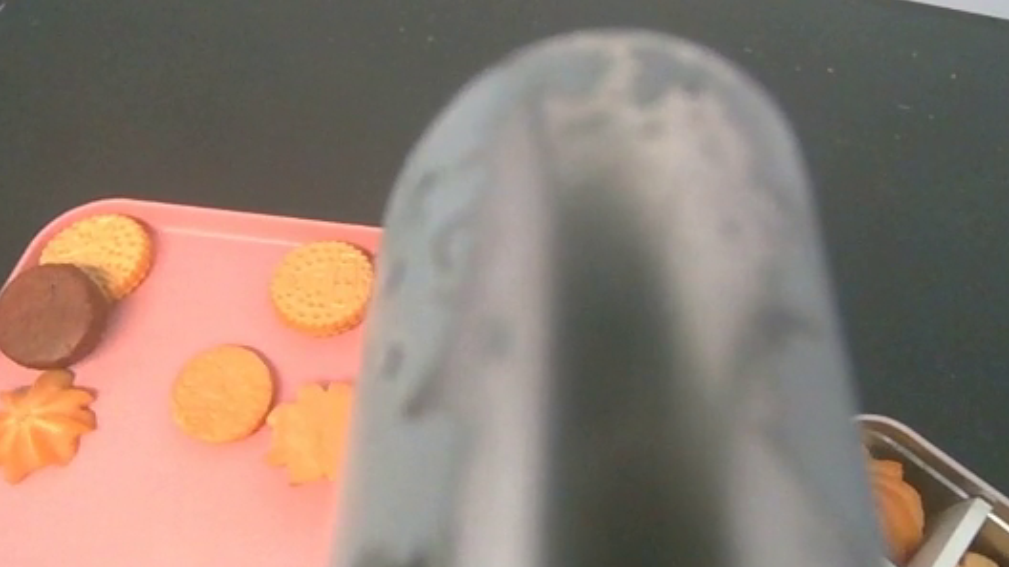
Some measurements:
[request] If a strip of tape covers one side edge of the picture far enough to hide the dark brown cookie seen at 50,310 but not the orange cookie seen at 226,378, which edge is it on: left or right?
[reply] left
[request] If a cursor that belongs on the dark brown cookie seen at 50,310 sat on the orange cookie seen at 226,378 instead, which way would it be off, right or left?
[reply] right
